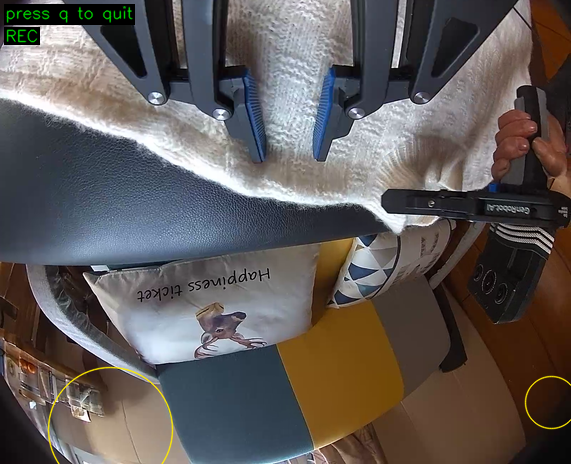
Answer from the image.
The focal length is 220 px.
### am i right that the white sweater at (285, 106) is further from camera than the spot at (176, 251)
No.

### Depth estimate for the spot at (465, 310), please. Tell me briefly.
Maybe 103.5 centimetres.

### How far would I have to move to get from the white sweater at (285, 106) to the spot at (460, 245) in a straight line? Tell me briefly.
Straight line: 93.5 centimetres.

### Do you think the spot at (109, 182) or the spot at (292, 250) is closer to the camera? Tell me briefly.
I'd say the spot at (109, 182).

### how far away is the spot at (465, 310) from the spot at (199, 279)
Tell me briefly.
I get 160.3 centimetres.

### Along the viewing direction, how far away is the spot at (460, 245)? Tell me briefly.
The camera is 70.0 centimetres from the spot at (460, 245).

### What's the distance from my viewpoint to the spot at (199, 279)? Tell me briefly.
38.8 centimetres or so.

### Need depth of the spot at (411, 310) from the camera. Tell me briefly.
Close to 73.2 centimetres.

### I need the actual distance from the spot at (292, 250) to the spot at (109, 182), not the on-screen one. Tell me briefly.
The distance is about 39.4 centimetres.

